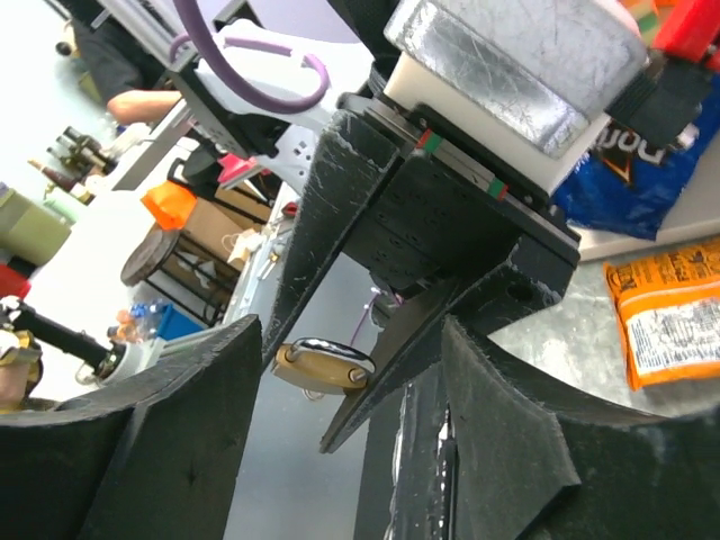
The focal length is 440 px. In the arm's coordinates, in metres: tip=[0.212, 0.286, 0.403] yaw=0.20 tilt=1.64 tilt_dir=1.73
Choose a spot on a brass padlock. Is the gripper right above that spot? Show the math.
Brass padlock: at (323, 366)
Spot straight below the gripper: (393, 358)
Error right in the picture ≈ -0.028 m
Error up in the picture ≈ 0.003 m
Picture right, in the arm's axes = (cos(yaw), sin(yaw)) = (cos(0.20), sin(0.20)) = (0.980, 0.199)
Picture up, in the arm's axes = (-sin(yaw), cos(yaw)) = (-0.199, 0.980)
Move = error right * picture right + error up * picture up = -0.028 * (0.980, 0.199) + 0.003 * (-0.199, 0.980) = (-0.028, -0.003) m
Target = tip + move = (0.212, 0.286) + (-0.028, -0.003) = (0.184, 0.283) m
Distance to move = sqrt((-0.028)^2 + (-0.003)^2) = 0.028 m
Lined up (within 0.02 m)? 0.028 >= 0.02, so no
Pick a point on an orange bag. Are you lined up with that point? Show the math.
Orange bag: at (666, 295)
Spot straight below the gripper: (393, 358)
Error right in the picture ≈ 0.130 m
Error up in the picture ≈ 0.201 m
Picture right, in the arm's axes = (cos(yaw), sin(yaw)) = (cos(0.20), sin(0.20)) = (0.980, 0.199)
Picture up, in the arm's axes = (-sin(yaw), cos(yaw)) = (-0.199, 0.980)
Move = error right * picture right + error up * picture up = 0.130 * (0.980, 0.199) + 0.201 * (-0.199, 0.980) = (0.087, 0.223) m
Target = tip + move = (0.212, 0.286) + (0.087, 0.223) = (0.299, 0.509) m
Distance to move = sqrt(0.087^2 + 0.223^2) = 0.239 m
Lined up (within 0.02 m)? 0.239 >= 0.02, so no
